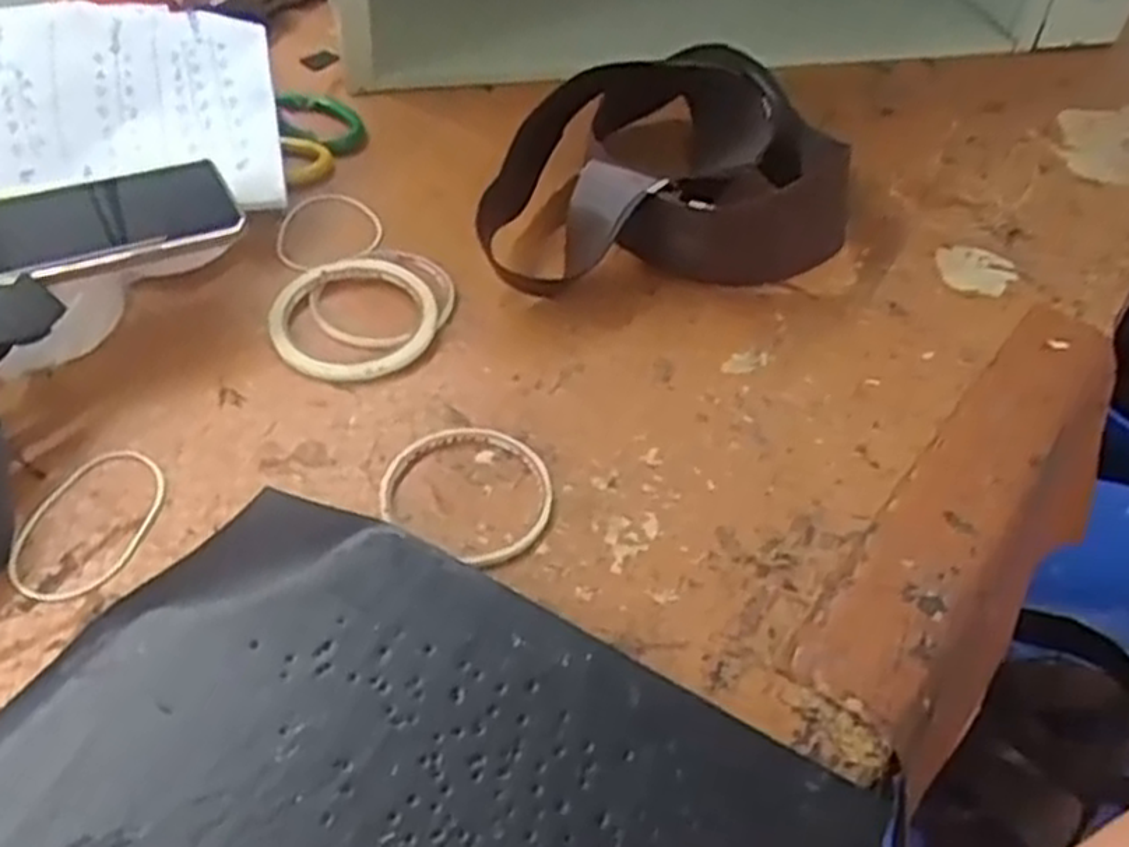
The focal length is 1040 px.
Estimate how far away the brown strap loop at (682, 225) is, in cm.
67.6
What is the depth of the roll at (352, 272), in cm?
60.0
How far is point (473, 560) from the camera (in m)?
0.518
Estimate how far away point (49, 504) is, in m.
0.494
